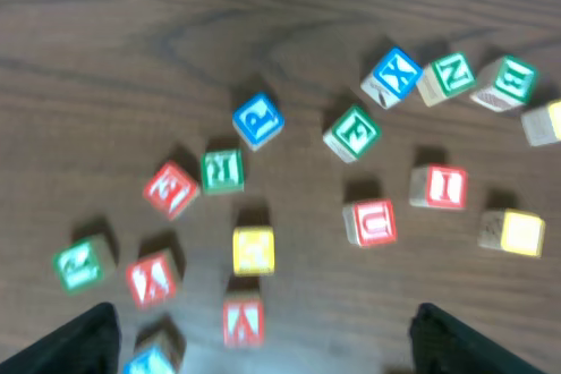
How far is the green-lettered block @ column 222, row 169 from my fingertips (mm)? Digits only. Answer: 189
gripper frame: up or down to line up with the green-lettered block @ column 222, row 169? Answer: down
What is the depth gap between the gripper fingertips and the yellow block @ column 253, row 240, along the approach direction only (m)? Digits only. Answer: 0.161
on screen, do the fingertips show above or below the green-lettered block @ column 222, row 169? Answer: below
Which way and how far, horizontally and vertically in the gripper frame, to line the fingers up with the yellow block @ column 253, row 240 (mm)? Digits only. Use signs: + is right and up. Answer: [-6, -80]
